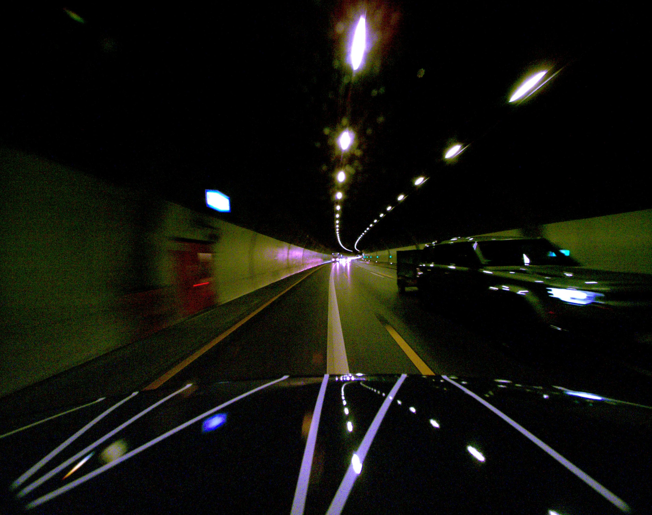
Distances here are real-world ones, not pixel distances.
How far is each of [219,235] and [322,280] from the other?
9.58 metres

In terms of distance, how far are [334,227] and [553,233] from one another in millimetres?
29910

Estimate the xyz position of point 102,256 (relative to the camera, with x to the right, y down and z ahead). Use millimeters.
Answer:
(-4049, -57, 4129)

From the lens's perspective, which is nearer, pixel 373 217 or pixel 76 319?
pixel 76 319

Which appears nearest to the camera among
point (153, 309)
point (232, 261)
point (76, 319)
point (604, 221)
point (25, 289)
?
point (25, 289)

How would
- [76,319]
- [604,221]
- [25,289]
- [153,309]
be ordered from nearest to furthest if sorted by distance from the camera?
[25,289], [76,319], [153,309], [604,221]

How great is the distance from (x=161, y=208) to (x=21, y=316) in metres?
2.98

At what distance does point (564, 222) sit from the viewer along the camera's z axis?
12172 mm

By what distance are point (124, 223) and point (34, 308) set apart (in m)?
1.84

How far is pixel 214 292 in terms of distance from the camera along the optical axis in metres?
7.85

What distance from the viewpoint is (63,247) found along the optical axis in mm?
3504

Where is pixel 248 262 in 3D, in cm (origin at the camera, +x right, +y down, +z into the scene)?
(-394, 14, 1150)

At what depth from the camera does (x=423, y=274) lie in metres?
6.44

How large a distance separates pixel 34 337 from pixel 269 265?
12.0 meters

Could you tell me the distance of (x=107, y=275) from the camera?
4.20 metres

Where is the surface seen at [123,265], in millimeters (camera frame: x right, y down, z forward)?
(-3946, 105, 4435)

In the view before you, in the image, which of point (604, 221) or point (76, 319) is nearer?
point (76, 319)

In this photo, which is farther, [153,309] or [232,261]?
[232,261]

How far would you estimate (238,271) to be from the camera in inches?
400

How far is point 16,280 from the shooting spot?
299 centimetres

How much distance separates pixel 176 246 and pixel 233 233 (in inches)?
123

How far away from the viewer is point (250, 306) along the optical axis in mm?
8123

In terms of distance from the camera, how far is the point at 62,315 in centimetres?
346
